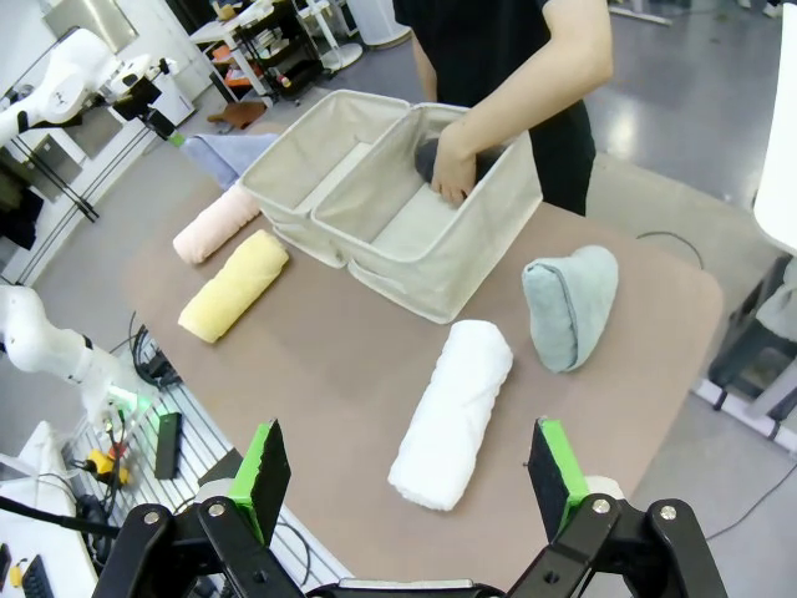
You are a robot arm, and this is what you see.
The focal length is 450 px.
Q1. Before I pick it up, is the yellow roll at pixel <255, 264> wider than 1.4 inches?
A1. yes

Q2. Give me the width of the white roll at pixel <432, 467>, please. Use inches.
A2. 3.1 inches

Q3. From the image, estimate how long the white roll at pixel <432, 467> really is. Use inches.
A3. 8.6 inches

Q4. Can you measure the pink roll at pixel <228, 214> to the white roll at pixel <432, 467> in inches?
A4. 26.3 inches

